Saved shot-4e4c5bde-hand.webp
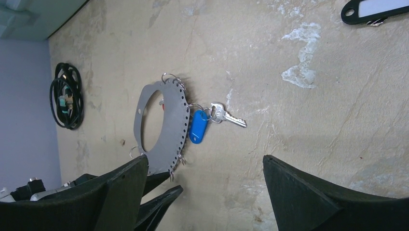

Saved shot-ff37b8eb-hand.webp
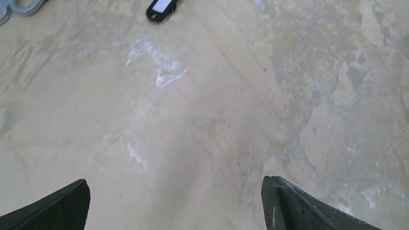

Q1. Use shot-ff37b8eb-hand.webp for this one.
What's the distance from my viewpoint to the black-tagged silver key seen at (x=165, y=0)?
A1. The depth is 30.3 centimeters.

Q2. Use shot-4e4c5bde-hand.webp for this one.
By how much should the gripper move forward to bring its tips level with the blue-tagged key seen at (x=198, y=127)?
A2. That'd be 9.6 centimeters.

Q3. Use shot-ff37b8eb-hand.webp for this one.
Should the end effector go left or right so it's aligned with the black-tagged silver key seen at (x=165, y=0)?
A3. Left, that's it.

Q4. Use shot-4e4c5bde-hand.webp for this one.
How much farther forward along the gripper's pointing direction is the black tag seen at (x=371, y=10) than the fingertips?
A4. Roughly 8.2 centimeters ahead of the tips.

